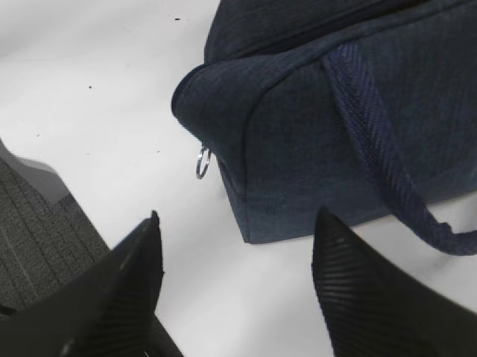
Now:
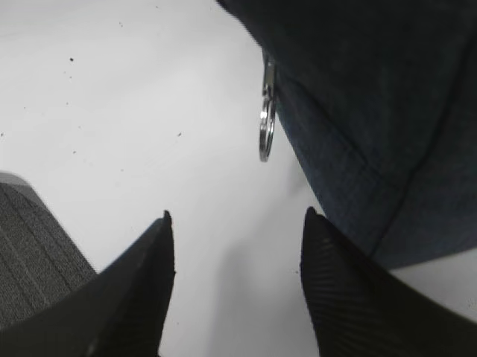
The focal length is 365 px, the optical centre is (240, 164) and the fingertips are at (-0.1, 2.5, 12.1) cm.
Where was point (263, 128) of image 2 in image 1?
[199, 162]
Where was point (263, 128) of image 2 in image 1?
[199, 162]
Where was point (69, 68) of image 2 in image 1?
[87, 92]
